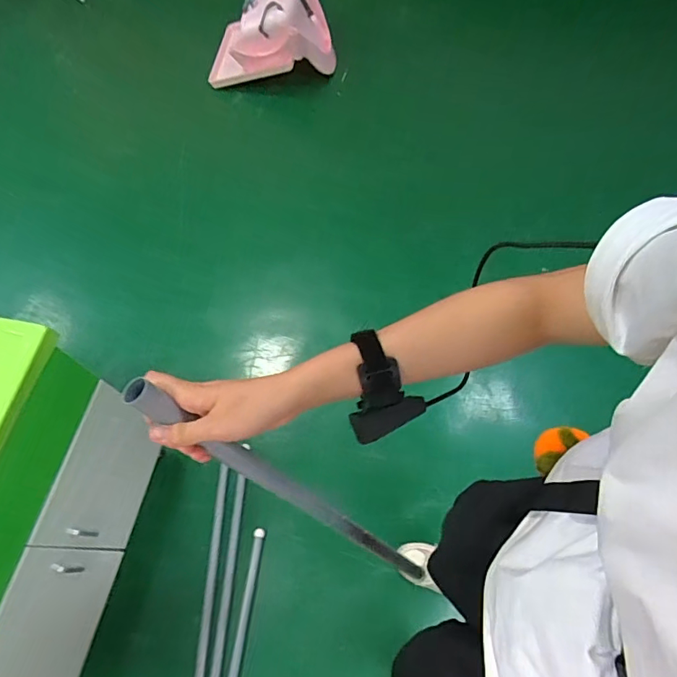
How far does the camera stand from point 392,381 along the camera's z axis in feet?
1.396

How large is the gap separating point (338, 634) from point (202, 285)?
137.4 cm

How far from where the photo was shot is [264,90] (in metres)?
2.478

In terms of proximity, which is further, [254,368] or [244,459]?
[254,368]

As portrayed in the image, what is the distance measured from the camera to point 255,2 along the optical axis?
2374 millimetres

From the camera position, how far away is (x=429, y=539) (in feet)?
4.522

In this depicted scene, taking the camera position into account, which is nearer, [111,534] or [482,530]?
[482,530]

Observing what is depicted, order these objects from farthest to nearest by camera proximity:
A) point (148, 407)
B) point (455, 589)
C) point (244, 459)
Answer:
point (455, 589), point (244, 459), point (148, 407)

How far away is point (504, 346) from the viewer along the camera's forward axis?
1.399 ft

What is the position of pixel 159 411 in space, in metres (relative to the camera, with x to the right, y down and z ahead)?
(-0.149, 0.061, 0.396)

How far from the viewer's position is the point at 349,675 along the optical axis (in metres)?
1.287

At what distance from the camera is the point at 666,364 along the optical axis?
280 millimetres

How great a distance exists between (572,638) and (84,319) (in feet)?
5.486

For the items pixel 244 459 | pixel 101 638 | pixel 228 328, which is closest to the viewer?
pixel 244 459

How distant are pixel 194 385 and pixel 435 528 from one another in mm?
1189

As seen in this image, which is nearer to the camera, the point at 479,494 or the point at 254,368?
the point at 479,494

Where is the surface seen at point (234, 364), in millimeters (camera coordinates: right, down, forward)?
(-373, 93, 1710)

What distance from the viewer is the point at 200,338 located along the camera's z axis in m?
1.761

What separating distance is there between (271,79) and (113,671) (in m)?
2.541

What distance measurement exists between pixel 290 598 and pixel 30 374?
90.6 cm

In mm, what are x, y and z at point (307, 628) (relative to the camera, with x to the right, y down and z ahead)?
(-85, 800, 1310)

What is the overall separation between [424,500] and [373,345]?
1.128 m

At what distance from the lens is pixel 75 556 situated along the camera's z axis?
1.047 metres
